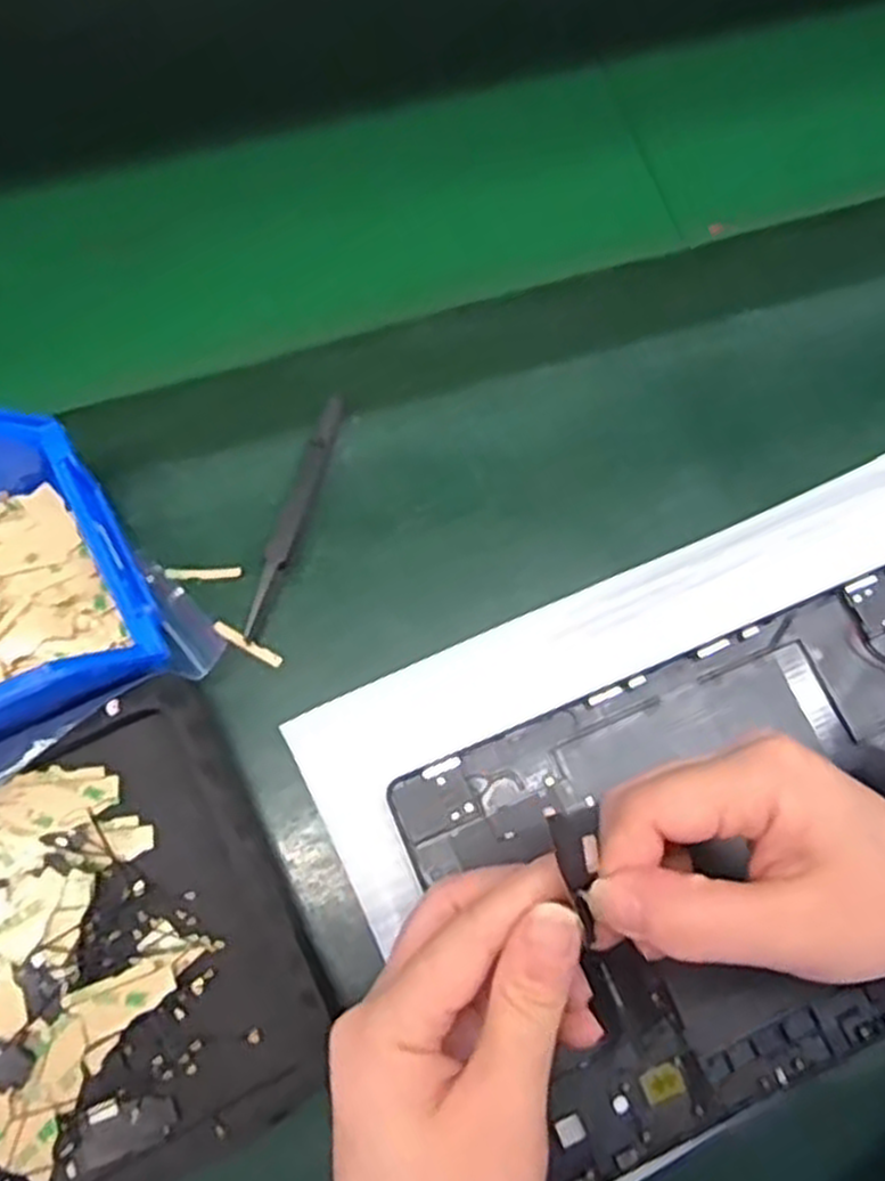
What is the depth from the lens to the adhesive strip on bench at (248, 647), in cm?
36.0
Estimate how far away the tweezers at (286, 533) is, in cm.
37.4
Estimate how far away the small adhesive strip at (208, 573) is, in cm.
36.7
